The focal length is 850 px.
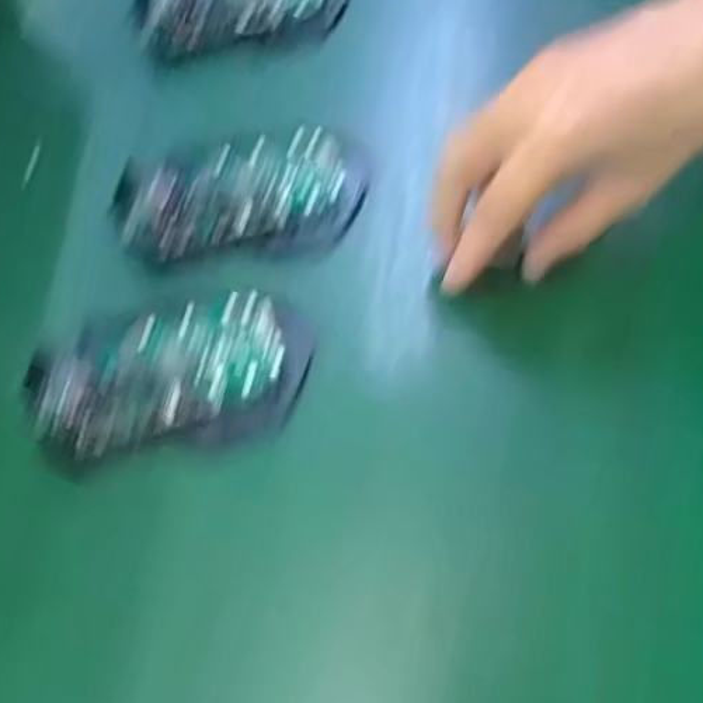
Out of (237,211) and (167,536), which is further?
(167,536)

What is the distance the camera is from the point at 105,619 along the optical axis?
0.528 m

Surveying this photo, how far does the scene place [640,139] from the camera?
1.027 ft

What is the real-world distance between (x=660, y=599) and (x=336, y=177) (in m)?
0.315

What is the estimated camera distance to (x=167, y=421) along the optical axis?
34.1 cm

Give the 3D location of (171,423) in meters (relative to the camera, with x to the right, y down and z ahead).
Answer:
(-0.072, 0.029, 0.339)

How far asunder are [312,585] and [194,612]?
0.077 m

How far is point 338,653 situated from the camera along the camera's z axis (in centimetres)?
53.1

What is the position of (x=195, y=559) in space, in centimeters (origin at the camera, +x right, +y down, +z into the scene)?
(-10.0, 13.3, 54.0)

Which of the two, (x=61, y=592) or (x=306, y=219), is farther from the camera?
(x=61, y=592)

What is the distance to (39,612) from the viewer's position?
20.49 inches

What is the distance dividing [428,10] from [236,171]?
621 millimetres

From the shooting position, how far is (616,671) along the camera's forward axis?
0.509 meters

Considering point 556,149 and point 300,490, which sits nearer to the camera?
point 556,149

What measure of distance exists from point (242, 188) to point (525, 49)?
2.483 ft

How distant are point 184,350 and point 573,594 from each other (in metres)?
0.299

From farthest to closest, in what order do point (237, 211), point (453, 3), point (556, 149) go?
point (453, 3) > point (237, 211) > point (556, 149)

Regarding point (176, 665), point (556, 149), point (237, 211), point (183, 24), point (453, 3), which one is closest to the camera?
point (556, 149)

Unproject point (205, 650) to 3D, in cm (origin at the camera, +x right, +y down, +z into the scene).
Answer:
(-9.2, 18.8, 53.1)

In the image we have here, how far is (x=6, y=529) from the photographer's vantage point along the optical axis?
1.732 feet

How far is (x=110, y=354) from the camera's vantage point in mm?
359

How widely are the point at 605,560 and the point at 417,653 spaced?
0.129m

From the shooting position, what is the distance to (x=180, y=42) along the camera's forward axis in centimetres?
47.8
